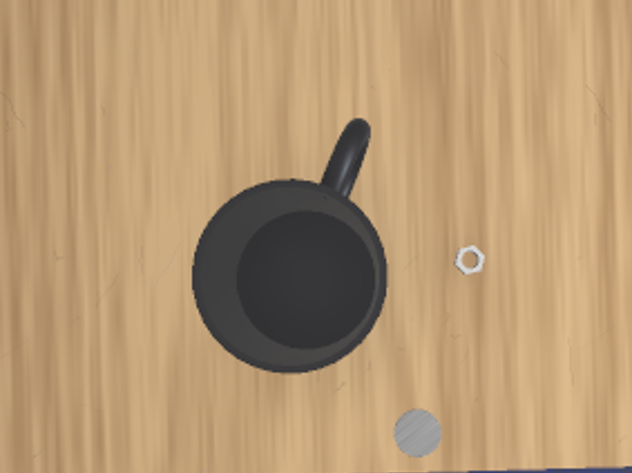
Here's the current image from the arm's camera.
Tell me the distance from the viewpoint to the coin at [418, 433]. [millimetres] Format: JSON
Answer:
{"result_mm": 347}
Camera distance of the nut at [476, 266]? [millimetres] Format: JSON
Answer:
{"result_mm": 347}
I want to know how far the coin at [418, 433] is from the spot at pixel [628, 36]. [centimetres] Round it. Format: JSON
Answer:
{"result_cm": 23}
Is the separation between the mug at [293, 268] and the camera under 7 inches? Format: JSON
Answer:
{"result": false}
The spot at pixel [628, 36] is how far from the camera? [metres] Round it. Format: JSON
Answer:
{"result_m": 0.36}
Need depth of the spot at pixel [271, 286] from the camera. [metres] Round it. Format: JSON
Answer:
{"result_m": 0.36}
